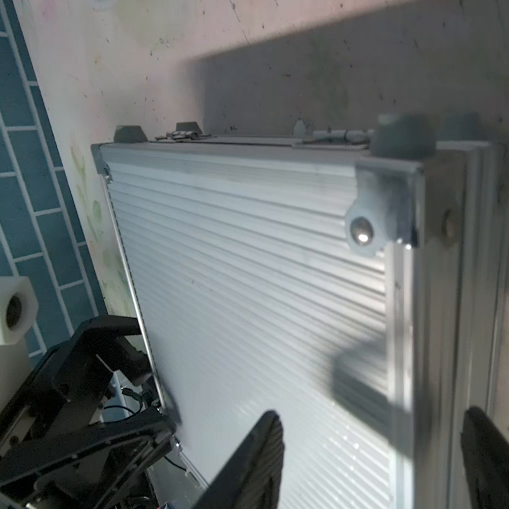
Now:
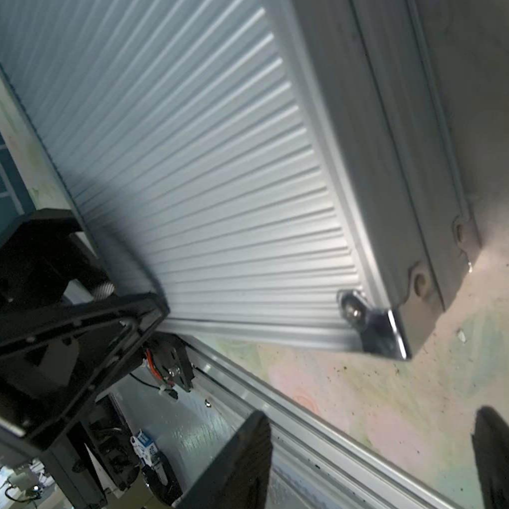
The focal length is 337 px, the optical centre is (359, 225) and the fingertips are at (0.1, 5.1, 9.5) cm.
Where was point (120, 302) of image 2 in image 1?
[140, 424]
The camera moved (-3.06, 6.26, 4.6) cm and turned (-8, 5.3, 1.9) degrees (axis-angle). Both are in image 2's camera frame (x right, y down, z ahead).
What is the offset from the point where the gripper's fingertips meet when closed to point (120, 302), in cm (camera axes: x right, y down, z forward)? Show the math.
Same point in image 1: (140, 424)
Lens distortion: small, but non-square pixels can throw off triangulation
Estimated depth: about 15.9 cm
Right of the camera: about -11.3 cm
Down from the camera: about 3.4 cm
Offset = (right, down, depth) - fingertips = (-11.3, 3.4, 15.9) - (0.1, 5.1, 9.5) = (-11.4, -1.7, 6.4) cm
Would closing now pinch that exact spot? no
